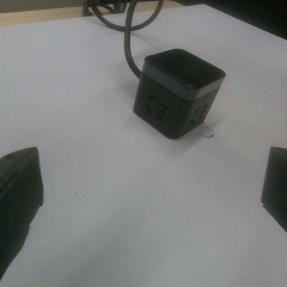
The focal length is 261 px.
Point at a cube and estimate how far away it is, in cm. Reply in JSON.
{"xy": [178, 92], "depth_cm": 21.3}
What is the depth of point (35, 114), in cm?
23.5
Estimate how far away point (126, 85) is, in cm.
29.8
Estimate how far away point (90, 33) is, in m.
0.38
